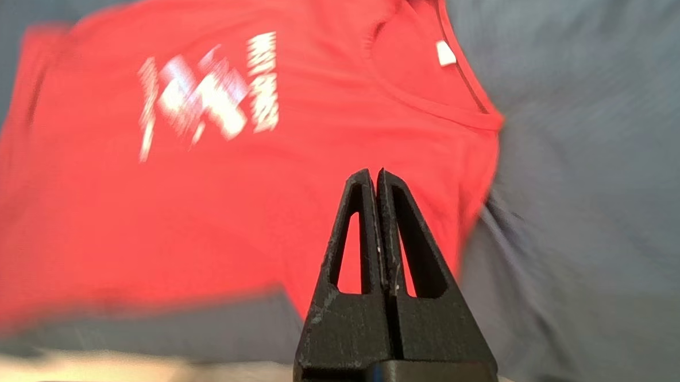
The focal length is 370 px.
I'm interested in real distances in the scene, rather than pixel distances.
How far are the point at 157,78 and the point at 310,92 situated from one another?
235 mm

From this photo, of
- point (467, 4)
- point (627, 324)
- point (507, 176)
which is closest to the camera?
point (627, 324)

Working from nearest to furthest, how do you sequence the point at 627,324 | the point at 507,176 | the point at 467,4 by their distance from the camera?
1. the point at 627,324
2. the point at 507,176
3. the point at 467,4

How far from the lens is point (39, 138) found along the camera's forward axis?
52.6cm

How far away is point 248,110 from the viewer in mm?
460

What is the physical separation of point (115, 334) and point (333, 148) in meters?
0.320

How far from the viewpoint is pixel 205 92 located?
487 millimetres

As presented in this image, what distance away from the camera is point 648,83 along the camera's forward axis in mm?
363

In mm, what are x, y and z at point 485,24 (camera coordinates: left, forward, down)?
(-173, 439, -199)

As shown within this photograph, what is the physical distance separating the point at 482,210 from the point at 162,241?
1.150 feet

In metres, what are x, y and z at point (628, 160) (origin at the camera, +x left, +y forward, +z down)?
(-0.268, 0.340, -0.028)

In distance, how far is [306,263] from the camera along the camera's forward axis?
37.1cm

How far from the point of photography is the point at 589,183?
34.2 cm

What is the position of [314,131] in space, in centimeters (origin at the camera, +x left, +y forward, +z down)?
(3.0, 42.6, -6.9)

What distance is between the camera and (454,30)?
44.6 cm

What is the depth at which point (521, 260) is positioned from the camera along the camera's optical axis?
0.331 m

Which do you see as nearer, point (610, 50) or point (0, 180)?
point (610, 50)

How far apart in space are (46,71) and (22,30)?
136mm

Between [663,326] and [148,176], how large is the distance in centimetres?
54.0

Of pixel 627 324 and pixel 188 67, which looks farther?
pixel 188 67

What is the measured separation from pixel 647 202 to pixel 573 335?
13.8cm

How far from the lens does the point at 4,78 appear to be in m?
0.611

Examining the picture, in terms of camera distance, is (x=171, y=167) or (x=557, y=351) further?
(x=171, y=167)
